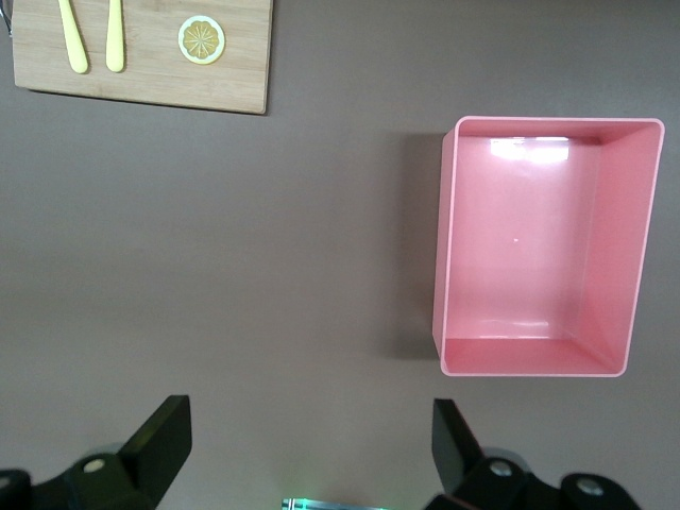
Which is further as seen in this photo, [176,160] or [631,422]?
[631,422]

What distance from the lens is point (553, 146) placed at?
1.854ft

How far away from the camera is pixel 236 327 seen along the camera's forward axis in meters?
0.624

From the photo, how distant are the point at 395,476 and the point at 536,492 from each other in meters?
0.651

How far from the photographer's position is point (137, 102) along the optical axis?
55.8cm

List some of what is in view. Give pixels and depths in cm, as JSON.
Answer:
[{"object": "bin", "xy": [531, 255], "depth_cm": 59.6}]

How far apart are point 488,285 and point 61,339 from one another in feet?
2.154

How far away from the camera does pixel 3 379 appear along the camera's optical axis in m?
0.645

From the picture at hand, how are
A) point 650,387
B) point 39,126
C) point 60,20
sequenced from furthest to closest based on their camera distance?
point 650,387 > point 39,126 > point 60,20

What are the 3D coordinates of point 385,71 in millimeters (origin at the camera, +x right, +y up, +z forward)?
(57, 249, 550)

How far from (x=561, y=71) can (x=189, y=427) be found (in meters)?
0.614

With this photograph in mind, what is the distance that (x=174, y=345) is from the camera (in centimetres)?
63.1

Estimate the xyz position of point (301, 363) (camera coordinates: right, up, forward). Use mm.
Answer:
(-64, -165, 635)

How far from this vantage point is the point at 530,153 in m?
0.567

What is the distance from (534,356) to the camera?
1.864 feet

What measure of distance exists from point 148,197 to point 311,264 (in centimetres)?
25.3

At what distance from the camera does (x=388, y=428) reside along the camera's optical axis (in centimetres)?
65.6
